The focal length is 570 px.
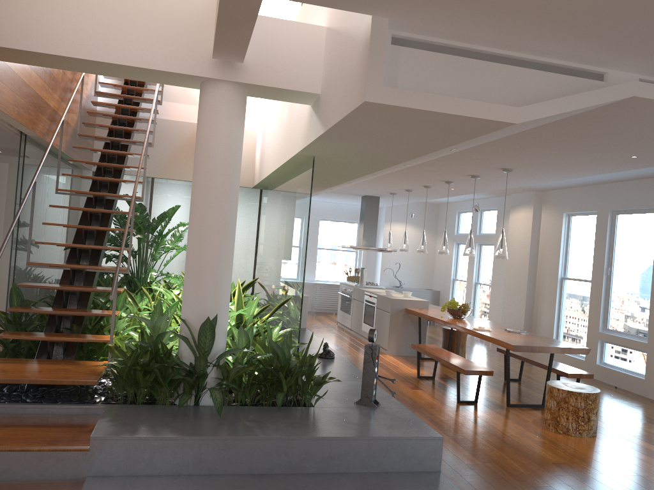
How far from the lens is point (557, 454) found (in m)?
4.54

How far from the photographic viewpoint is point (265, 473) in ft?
10.9

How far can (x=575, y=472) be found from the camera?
417cm

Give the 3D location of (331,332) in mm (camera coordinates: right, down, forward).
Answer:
(73, 1554, 10021)

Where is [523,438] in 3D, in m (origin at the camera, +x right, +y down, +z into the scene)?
(1.69, 1.67, 4.88)

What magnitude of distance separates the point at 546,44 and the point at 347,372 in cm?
326

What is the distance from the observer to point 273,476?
10.8 feet

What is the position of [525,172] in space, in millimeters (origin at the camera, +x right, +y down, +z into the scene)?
(2227, -814, 6361)

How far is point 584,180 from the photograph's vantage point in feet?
25.5

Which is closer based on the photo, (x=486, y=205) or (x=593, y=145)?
(x=593, y=145)

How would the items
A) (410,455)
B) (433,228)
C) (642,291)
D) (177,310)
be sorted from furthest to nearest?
1. (433,228)
2. (642,291)
3. (177,310)
4. (410,455)

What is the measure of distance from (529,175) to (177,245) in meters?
4.37

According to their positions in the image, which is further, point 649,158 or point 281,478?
point 649,158

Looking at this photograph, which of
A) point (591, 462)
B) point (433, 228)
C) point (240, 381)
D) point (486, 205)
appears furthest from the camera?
point (433, 228)

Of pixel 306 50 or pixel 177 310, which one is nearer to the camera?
pixel 306 50

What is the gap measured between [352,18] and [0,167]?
623 cm

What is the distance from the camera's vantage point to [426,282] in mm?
13098

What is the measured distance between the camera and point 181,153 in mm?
7917

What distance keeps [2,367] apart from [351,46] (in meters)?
3.05

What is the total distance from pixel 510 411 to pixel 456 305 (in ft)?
6.33

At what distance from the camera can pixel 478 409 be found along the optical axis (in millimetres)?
5715

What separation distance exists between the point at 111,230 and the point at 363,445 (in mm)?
3049

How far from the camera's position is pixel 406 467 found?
352 cm
